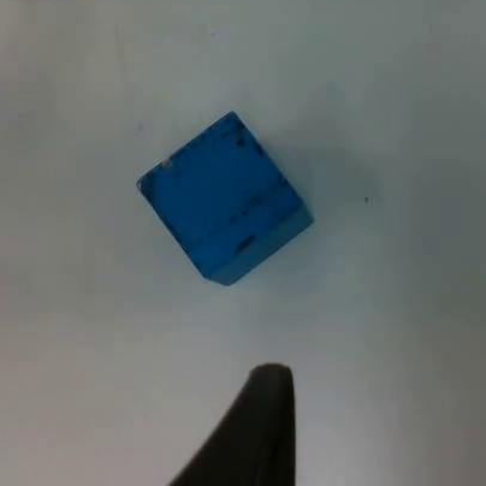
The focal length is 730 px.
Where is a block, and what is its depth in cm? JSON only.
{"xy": [224, 197], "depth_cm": 28.8}
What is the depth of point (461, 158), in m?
0.334
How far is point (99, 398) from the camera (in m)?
0.326
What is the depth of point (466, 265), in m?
0.325
